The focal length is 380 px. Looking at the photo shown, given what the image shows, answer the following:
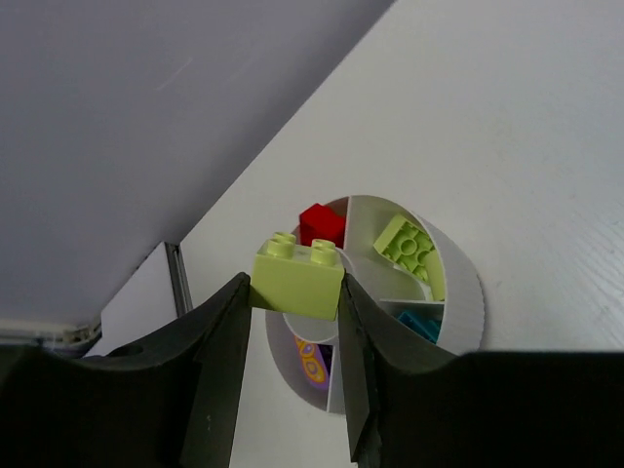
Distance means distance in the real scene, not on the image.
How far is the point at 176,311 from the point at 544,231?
46.9cm

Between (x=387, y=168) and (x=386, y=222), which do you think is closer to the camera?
(x=386, y=222)

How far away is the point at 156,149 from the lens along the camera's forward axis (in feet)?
1.669

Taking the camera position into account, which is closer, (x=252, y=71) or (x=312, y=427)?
(x=312, y=427)

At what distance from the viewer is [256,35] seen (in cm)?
44.2

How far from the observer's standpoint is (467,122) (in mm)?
332

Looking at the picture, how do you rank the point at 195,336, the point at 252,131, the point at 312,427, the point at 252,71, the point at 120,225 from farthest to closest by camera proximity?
the point at 120,225
the point at 252,131
the point at 252,71
the point at 312,427
the point at 195,336

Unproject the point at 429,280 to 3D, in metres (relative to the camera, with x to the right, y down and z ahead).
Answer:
(0.076, 0.026, 0.247)

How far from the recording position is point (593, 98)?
0.891 feet

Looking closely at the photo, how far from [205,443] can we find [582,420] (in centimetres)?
7.3

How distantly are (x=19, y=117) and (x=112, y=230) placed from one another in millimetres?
206

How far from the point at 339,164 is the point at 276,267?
0.303m

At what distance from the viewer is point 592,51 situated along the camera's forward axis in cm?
28.0

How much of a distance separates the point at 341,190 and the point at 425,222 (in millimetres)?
177

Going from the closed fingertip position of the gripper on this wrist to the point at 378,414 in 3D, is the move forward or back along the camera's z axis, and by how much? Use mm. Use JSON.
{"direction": "back", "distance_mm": 85}

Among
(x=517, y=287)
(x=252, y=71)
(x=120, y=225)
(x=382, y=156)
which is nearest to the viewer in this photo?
(x=517, y=287)

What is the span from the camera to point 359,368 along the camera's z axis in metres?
0.084

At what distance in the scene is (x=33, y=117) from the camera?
427 millimetres

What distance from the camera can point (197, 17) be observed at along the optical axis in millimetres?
407

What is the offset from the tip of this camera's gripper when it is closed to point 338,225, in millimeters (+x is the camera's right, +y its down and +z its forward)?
(25, -26, 116)

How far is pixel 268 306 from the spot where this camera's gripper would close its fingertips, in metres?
0.017

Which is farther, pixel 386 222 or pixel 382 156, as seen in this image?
pixel 382 156

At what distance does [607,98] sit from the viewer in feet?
0.872

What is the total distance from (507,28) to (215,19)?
29.5 centimetres

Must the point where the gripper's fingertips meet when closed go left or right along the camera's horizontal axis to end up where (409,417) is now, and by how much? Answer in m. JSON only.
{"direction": "right", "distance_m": 0.020}

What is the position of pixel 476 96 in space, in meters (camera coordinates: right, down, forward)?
(0.144, -0.126, 0.333)

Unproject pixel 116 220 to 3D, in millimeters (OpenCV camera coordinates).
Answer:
(-297, -29, 576)
